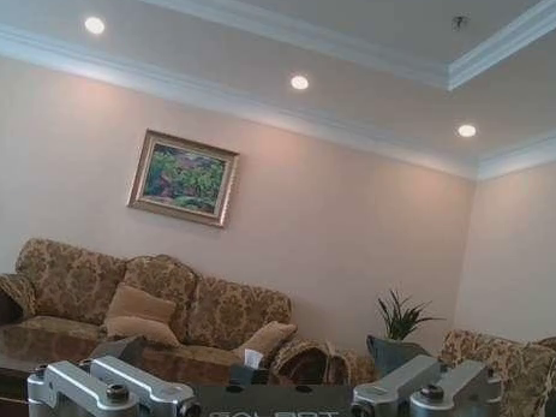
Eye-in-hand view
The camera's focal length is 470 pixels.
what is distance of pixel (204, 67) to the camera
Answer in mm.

Approx. 3670 mm.

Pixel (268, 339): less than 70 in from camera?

No.

